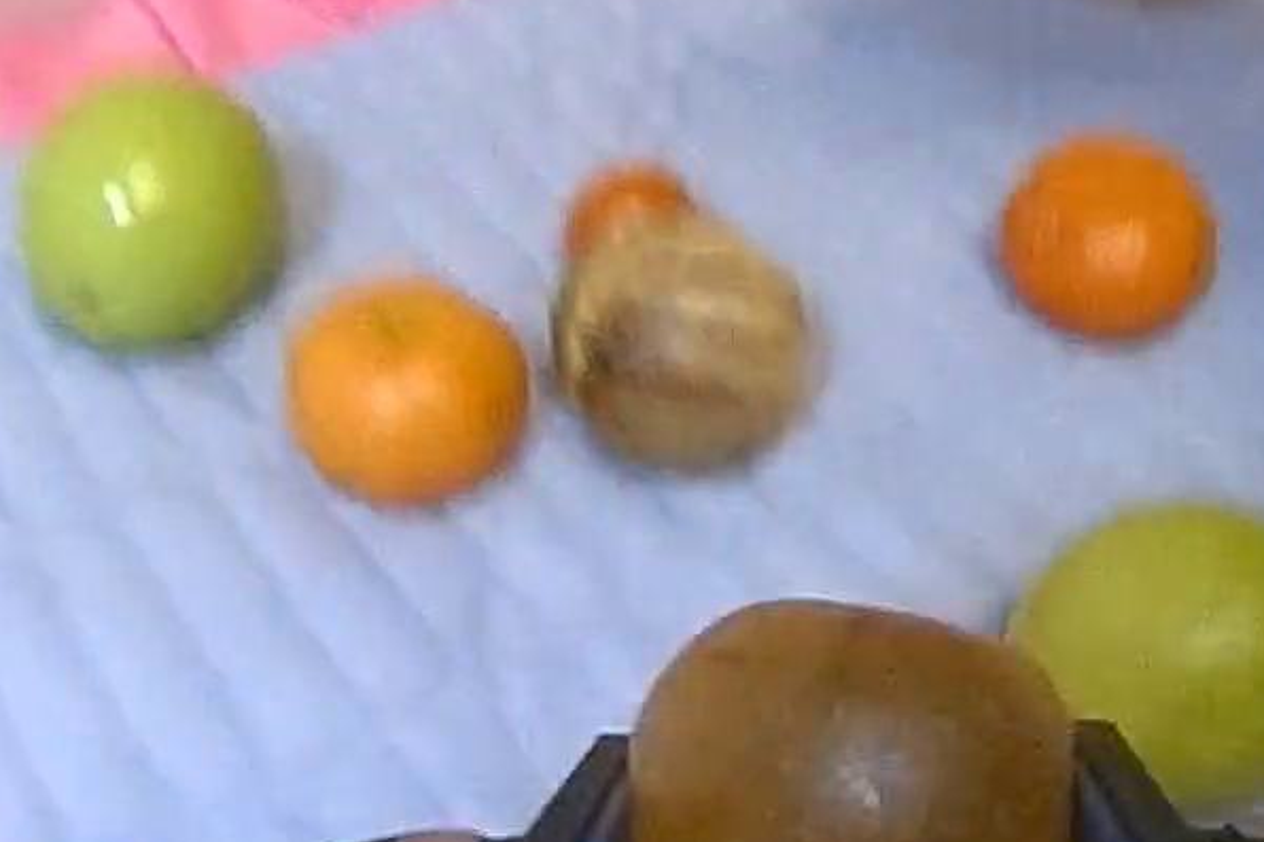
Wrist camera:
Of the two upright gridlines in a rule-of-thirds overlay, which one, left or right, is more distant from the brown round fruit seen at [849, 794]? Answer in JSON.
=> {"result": "left"}
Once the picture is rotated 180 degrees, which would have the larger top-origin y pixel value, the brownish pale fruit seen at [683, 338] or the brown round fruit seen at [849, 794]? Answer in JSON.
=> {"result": "the brownish pale fruit"}
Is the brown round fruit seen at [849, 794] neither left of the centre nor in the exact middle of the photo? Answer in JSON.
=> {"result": "yes"}
